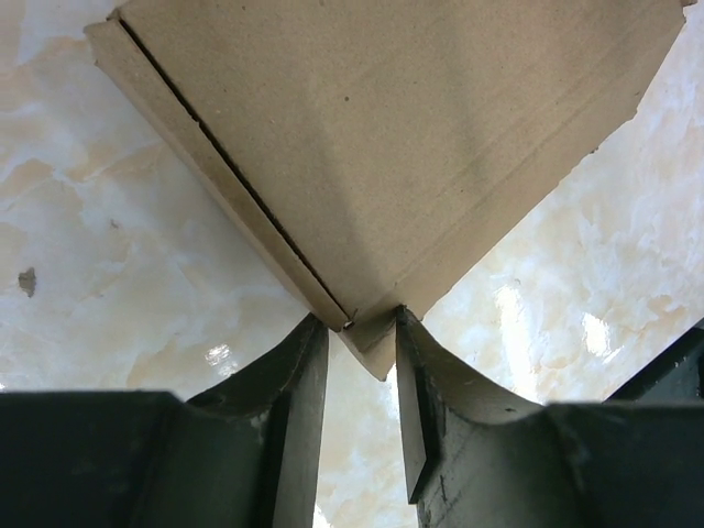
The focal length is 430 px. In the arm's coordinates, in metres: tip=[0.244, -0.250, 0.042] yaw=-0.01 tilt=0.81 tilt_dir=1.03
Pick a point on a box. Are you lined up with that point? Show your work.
Box: pixel (375, 138)
Where the gripper would land if lowered vertically: (360, 319)
Offset right in the image ≈ -0.008 m, ignoring height (the point only appears right of the landing spot because of the viewpoint)
Offset up in the image ≈ 0.059 m
Image right, in the arm's axes = (cos(yaw), sin(yaw)) = (cos(-0.01), sin(-0.01)) = (1.000, -0.010)
Image up, in the arm's axes = (-sin(yaw), cos(yaw)) = (0.010, 1.000)
Move = offset right · image right + offset up · image up = -0.008 · (1.000, -0.010) + 0.059 · (0.010, 1.000) = (-0.007, 0.059) m
New position = tip + move = (0.244, -0.250) + (-0.007, 0.059) = (0.237, -0.191) m
Length of the move = √((-0.007)² + 0.059²) = 0.059 m
Lined up (within 0.02 m)? 0.059 ≥ 0.02, so no
